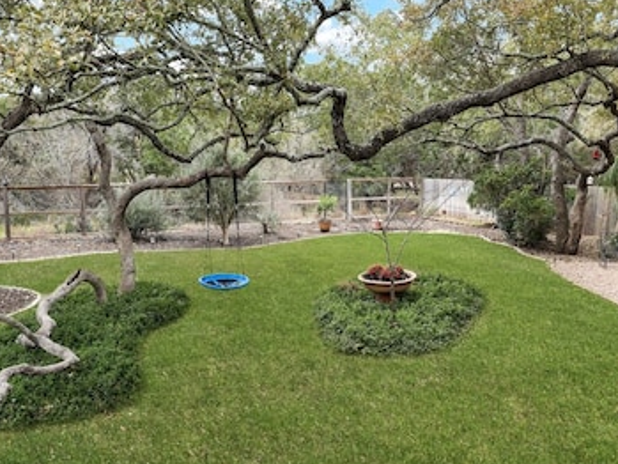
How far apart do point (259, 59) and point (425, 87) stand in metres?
7.30

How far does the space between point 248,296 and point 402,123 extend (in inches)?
147

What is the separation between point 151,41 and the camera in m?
4.45

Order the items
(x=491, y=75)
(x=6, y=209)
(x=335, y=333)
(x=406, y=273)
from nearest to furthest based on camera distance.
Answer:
(x=335, y=333) < (x=406, y=273) < (x=491, y=75) < (x=6, y=209)

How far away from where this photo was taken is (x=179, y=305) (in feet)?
20.6

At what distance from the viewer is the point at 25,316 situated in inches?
236

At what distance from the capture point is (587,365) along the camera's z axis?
462 cm

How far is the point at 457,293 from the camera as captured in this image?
643cm

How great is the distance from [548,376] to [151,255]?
278 inches

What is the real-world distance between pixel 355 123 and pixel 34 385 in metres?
13.0

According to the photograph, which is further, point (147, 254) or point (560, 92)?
point (560, 92)

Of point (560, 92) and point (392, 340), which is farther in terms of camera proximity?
point (560, 92)

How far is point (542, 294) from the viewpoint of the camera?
6.75 m

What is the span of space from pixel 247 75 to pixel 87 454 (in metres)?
2.99

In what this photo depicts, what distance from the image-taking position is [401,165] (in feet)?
69.1

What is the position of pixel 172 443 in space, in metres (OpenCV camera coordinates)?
(-0.92, 1.43, 3.61)

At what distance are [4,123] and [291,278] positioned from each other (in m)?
4.00

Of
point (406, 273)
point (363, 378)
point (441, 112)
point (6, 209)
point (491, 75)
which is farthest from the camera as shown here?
point (6, 209)

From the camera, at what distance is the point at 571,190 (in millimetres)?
12338

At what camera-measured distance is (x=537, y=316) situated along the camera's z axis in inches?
234

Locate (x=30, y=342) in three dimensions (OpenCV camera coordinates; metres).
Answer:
(-2.41, 0.96, 4.68)

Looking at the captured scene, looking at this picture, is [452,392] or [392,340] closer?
[452,392]

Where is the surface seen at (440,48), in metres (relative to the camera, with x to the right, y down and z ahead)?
(2.14, -2.98, 8.76)
